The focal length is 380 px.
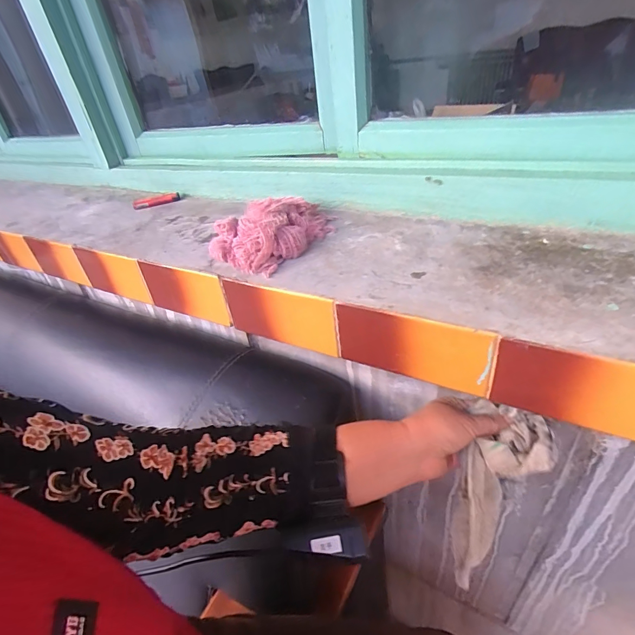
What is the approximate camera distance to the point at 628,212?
0.392 metres

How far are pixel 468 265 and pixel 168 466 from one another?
1.111ft

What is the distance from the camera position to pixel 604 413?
1.010 ft

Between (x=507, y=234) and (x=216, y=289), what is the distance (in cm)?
34.7

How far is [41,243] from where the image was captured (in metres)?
0.662

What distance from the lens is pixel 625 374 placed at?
0.280m

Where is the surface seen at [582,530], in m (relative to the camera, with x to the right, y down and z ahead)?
(0.326, 0.262, 0.473)

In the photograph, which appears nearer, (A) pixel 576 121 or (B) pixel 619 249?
(B) pixel 619 249

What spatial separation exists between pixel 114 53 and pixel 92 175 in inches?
9.60

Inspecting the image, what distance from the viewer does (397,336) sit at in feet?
1.201

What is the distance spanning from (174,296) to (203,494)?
0.969ft

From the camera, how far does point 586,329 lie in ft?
1.003

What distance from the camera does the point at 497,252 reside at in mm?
411

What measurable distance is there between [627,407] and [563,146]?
0.958ft

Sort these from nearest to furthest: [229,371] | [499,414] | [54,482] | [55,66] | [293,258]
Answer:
[54,482] < [499,414] < [293,258] < [229,371] < [55,66]

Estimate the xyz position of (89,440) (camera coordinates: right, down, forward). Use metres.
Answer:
(-0.152, 0.082, 0.256)

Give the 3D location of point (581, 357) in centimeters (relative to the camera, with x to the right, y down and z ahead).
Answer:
(19.8, 3.0, 28.9)

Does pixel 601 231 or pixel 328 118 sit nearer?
pixel 601 231

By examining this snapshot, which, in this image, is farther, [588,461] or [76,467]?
[588,461]

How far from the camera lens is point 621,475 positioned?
0.393m

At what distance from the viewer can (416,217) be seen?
19.82 inches

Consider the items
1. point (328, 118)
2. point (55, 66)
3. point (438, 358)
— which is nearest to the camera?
point (438, 358)

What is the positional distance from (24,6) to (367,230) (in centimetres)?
74.4
